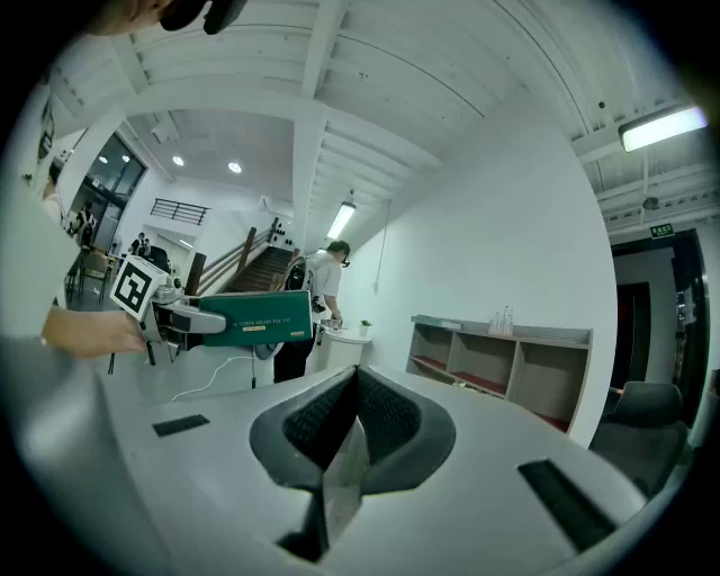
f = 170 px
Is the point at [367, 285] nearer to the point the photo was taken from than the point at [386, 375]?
no
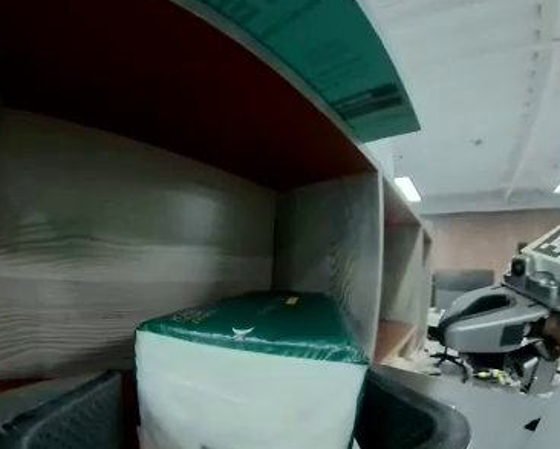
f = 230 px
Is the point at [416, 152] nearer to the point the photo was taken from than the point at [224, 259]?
no
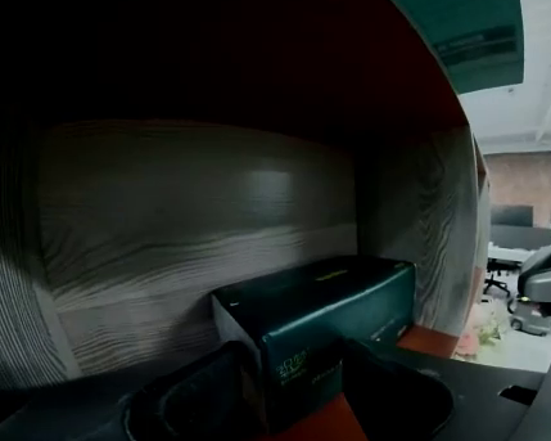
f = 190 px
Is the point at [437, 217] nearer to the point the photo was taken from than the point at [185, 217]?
no
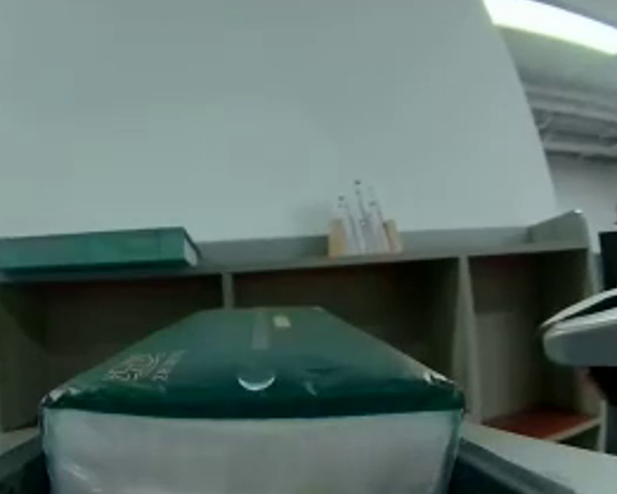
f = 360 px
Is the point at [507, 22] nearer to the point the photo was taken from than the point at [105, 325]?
no
